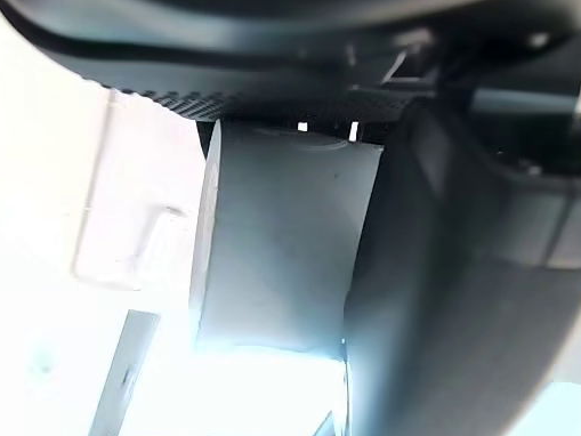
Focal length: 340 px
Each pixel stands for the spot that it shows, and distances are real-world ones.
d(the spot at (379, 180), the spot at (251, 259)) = 0.039m
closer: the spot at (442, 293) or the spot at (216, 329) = The spot at (442, 293)
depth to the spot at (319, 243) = 0.089m
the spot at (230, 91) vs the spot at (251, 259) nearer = The spot at (230, 91)
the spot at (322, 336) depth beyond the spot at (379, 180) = 0.027m
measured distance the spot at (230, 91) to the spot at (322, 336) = 0.064m
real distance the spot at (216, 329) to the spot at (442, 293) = 0.063m
